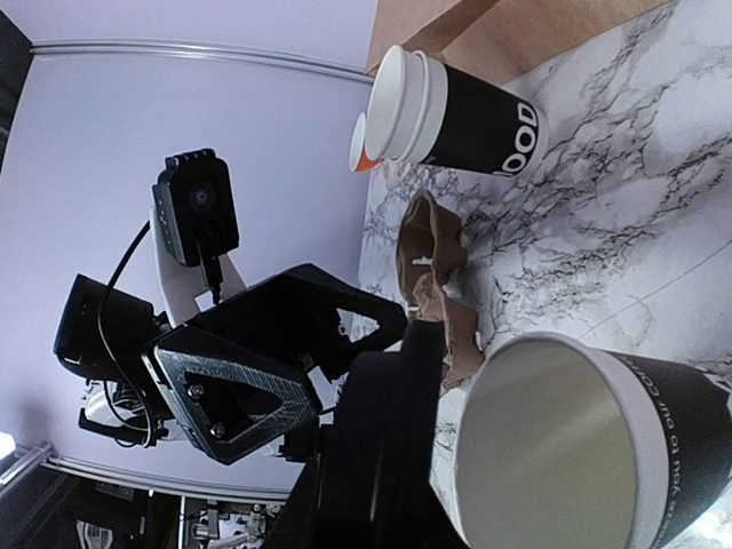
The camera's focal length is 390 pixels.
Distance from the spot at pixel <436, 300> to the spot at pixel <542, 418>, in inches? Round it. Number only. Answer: 9
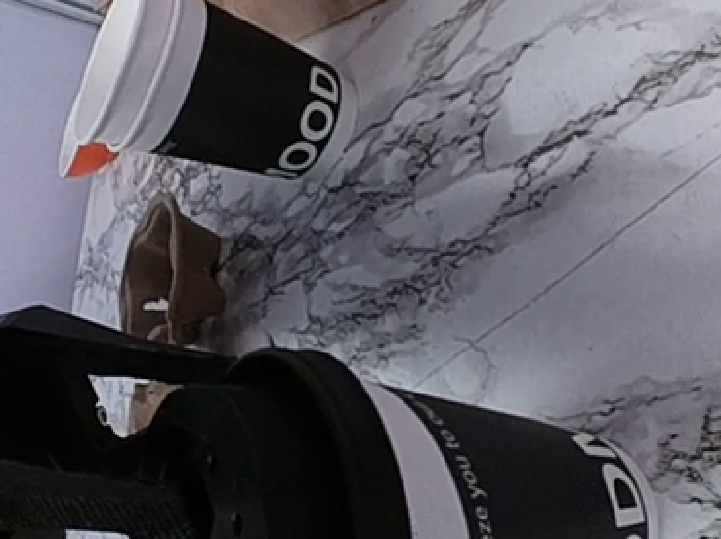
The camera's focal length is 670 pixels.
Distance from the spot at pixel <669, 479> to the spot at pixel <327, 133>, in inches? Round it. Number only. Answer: 9
